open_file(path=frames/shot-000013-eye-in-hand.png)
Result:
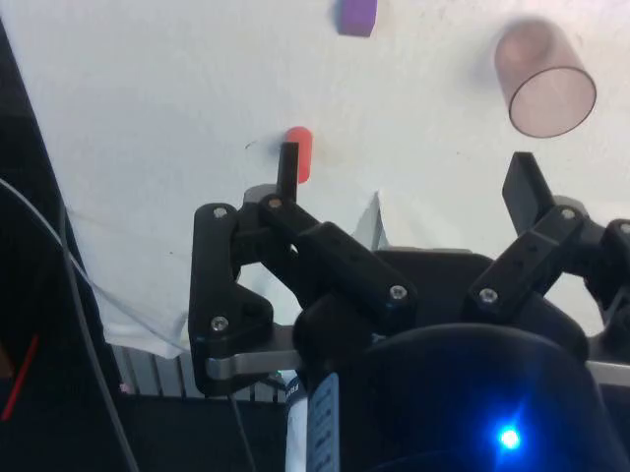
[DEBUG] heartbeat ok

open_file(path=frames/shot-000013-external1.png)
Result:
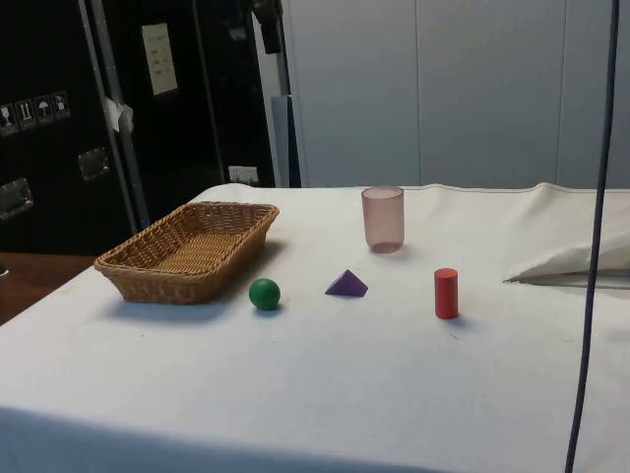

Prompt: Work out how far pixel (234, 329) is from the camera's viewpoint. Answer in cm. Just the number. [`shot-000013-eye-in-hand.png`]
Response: 14.1

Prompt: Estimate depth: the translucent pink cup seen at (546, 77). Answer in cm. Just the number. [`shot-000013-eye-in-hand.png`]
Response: 51.4

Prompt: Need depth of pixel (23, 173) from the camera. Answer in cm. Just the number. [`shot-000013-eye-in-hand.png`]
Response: 158.5

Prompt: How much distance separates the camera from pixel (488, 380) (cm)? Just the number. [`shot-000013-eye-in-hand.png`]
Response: 11.0

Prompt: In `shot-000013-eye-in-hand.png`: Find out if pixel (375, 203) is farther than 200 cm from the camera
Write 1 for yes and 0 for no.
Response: 0

